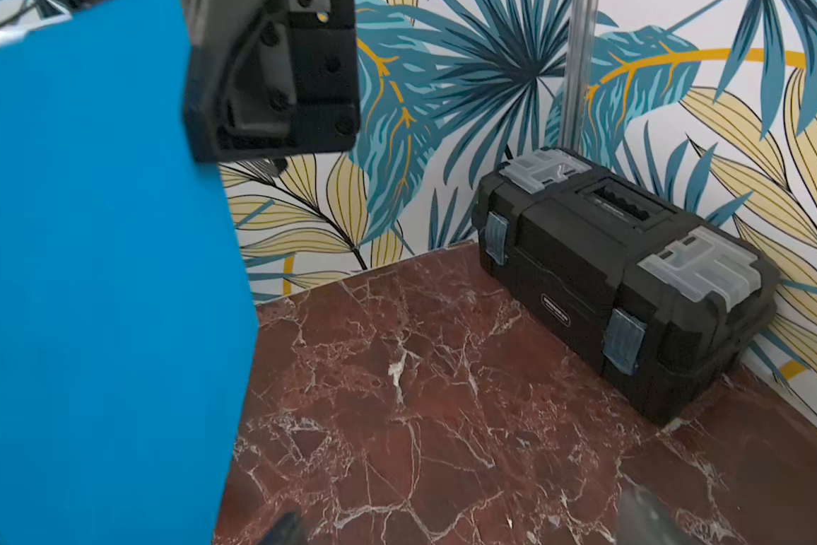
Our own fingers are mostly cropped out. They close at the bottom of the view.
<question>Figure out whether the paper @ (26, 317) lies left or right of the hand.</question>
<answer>left</answer>
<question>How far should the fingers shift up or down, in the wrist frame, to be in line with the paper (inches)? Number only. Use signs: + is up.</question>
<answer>2.0</answer>
